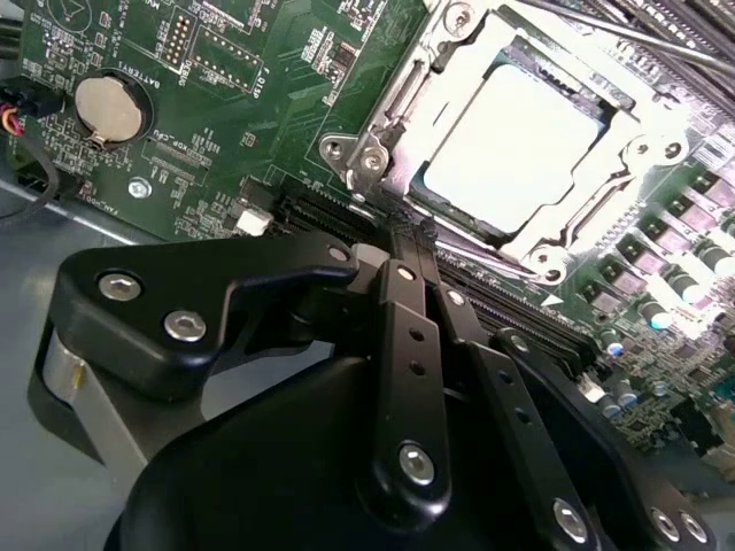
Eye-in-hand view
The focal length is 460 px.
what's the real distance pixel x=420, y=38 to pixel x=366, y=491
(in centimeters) Approximately 11.6 cm.
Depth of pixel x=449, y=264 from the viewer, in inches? Approximately 6.7 in.
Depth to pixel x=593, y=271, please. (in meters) Approximately 0.171 m.
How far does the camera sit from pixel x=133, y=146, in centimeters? Approximately 15.1 cm.
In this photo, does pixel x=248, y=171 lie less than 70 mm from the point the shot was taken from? No.
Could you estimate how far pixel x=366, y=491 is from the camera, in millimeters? Approximately 61 mm.
